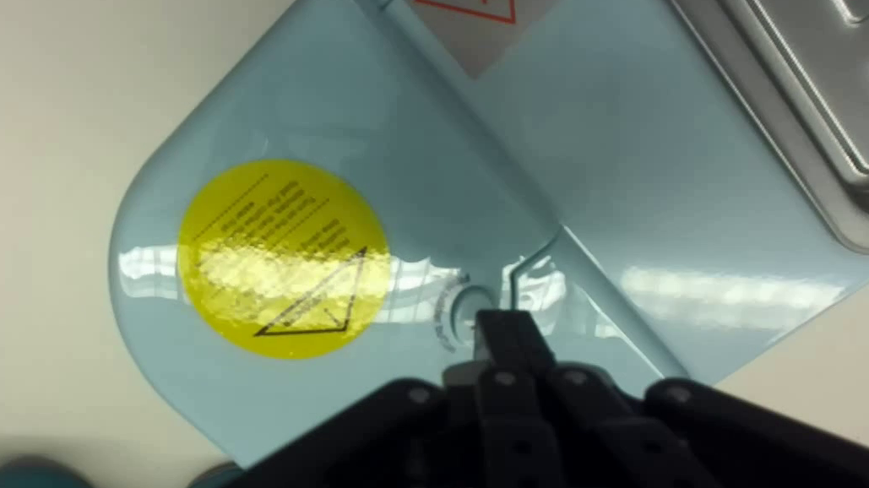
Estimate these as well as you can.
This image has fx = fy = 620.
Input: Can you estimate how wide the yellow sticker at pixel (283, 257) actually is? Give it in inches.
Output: about 2.6 in
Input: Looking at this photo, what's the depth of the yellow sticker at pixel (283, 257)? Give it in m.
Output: about 0.188 m
